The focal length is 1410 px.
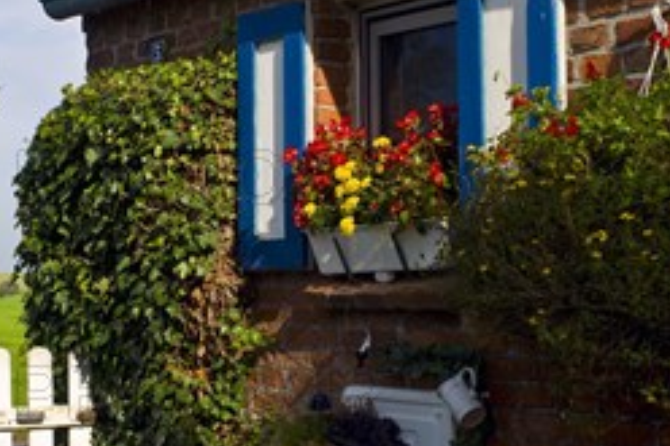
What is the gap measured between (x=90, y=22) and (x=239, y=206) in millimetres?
1758

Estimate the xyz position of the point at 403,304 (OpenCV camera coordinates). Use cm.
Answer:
(26, 30, 531)

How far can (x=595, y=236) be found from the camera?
4.01 meters

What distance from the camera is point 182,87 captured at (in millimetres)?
6249

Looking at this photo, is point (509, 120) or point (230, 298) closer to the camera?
point (509, 120)

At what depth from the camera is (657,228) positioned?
3.94m

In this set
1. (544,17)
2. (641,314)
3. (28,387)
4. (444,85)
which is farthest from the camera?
(28,387)

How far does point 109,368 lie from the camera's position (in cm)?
668

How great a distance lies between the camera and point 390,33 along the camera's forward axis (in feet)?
19.8

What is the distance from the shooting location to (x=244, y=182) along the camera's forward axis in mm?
6244

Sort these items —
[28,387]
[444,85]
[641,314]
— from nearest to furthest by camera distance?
1. [641,314]
2. [444,85]
3. [28,387]

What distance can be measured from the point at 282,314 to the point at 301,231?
0.44m

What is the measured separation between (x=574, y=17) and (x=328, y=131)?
1.24m

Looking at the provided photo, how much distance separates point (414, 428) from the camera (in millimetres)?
5279

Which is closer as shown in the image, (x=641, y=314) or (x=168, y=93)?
(x=641, y=314)

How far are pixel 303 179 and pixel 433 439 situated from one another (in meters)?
1.17

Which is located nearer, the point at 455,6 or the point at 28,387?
the point at 455,6

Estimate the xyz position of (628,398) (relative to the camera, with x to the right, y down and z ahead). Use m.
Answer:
(0.88, 0.53, 4.28)

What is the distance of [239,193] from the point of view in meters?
6.30

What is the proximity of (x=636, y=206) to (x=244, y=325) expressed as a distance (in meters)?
2.56

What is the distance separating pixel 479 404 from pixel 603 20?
1.36 m

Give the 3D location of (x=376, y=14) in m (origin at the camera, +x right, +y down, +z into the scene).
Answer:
(0.18, -0.88, 6.03)

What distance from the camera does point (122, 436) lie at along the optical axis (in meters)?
6.65
